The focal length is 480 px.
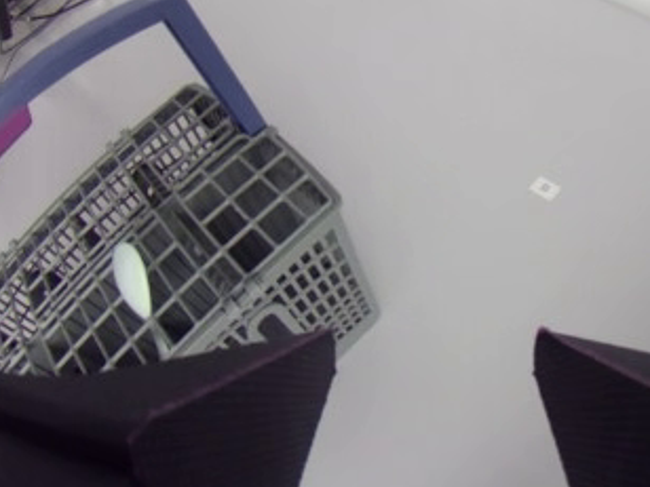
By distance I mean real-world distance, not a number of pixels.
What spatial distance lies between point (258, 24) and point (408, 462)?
0.489 metres

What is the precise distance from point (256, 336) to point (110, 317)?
68 millimetres

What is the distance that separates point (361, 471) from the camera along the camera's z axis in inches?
9.81

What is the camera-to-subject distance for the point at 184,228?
8.39 inches

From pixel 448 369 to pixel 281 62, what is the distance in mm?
348

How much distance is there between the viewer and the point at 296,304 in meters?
0.223

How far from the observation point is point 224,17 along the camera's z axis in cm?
56.0

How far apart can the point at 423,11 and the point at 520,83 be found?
6.13 inches

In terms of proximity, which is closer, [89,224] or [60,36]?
[89,224]

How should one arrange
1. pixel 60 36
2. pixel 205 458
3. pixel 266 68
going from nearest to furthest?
pixel 205 458 < pixel 266 68 < pixel 60 36

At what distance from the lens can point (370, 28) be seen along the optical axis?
1.514ft

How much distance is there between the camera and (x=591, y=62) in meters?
0.360

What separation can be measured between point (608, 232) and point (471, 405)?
5.78 inches

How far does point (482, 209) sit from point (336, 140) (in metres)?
0.136

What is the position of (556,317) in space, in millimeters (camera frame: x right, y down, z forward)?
(135, 46, 260)

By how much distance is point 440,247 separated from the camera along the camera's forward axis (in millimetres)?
308

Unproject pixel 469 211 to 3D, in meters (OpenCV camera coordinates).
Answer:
(0.098, -0.021, 0.316)

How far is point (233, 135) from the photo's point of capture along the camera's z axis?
235 mm

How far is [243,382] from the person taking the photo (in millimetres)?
75

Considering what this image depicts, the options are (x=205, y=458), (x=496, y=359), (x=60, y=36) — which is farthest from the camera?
(x=60, y=36)

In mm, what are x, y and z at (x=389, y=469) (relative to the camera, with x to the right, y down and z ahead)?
(30, 126, 246)

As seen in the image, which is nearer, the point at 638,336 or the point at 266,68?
the point at 638,336

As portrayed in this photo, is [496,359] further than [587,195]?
No
